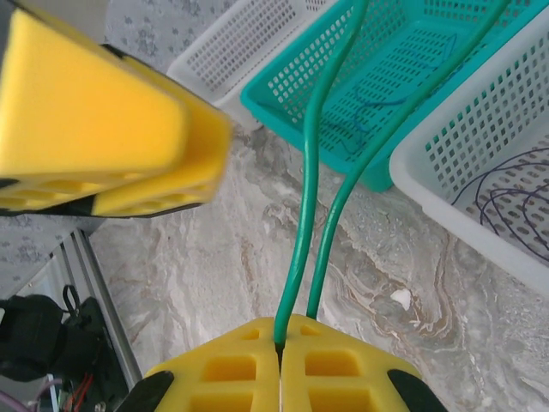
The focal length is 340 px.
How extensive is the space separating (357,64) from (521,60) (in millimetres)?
263

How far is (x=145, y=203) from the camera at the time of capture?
0.105 metres

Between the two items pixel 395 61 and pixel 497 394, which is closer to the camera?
pixel 497 394

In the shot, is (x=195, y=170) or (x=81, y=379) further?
(x=81, y=379)

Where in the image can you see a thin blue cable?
(377, 103)

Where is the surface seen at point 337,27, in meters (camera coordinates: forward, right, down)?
(0.497, 0.092, -0.266)

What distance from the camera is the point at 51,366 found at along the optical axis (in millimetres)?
409

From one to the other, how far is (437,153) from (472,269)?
0.384 feet

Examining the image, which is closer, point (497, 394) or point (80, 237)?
point (497, 394)

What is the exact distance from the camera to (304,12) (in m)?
0.709

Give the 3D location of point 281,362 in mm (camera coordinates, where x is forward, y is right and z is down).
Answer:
(67, 1, 31)

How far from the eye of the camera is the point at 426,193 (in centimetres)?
27.0

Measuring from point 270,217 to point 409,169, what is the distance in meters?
0.221

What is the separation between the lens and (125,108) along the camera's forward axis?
0.068 m

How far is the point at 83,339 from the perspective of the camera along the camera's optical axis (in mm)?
452

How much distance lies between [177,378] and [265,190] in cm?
44.8

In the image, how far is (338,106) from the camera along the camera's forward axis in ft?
1.718

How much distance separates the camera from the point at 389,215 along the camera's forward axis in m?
0.392
